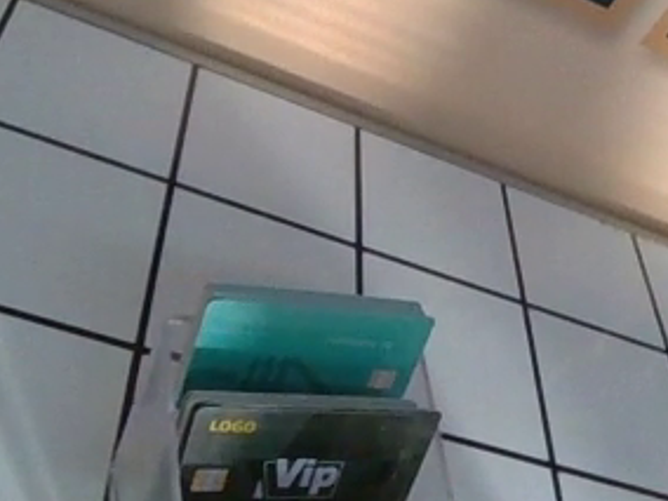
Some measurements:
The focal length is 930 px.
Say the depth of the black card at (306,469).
About 314mm
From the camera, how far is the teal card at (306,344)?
About 322mm
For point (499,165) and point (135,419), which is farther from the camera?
Point (499,165)
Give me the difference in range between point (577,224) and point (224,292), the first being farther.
About 276mm
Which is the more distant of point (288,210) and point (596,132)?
Point (596,132)
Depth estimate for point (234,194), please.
About 460mm
